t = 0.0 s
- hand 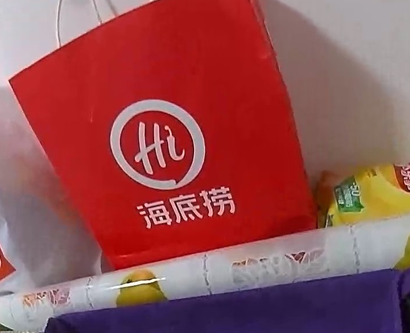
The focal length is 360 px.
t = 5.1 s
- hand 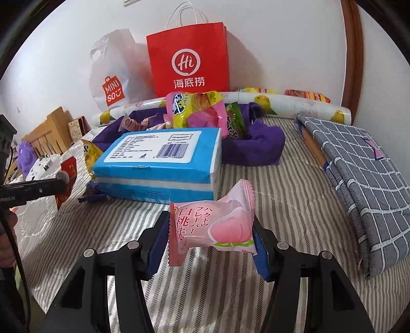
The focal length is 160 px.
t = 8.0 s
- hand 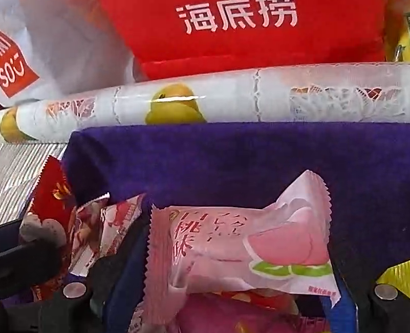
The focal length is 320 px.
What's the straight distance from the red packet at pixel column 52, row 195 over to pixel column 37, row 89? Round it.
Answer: 23 centimeters
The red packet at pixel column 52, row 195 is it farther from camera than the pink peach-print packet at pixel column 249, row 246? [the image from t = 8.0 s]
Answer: Yes
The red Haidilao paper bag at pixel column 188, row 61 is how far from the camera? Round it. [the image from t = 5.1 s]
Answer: 35 centimeters
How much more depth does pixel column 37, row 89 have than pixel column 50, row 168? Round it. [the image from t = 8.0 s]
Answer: 16 centimeters
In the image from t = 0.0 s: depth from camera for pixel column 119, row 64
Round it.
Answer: 28 centimeters
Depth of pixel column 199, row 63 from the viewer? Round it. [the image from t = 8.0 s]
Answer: 27 centimeters
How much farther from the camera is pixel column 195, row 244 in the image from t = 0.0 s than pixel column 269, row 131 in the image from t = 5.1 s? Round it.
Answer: 13 centimeters
